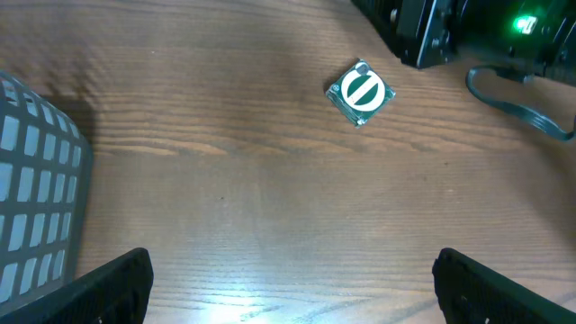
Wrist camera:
The distance of the green packet located at 361,94 from the grey basket located at 45,148 is about 33.2 centimeters.
The z-distance from the camera to the green packet is 36.9 centimeters.
In reality, the green packet is 6.4 centimeters wide.
